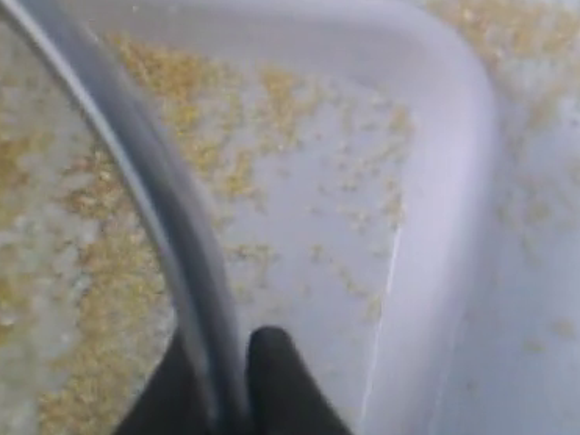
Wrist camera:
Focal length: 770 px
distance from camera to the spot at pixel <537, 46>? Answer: 184 millimeters from the camera.
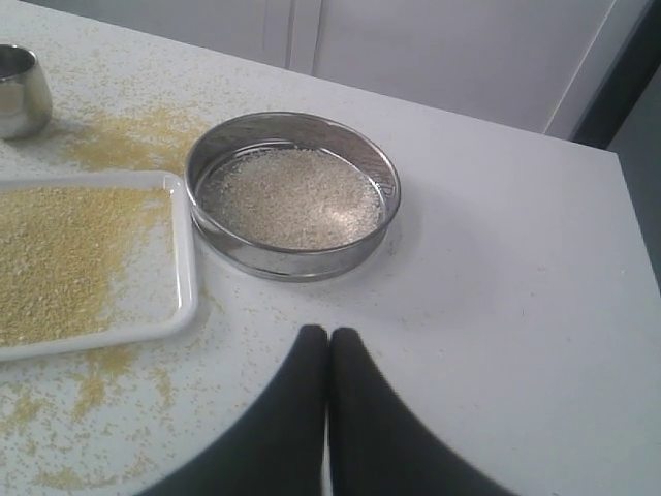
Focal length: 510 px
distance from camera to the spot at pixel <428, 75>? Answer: 1083 millimeters from the camera.
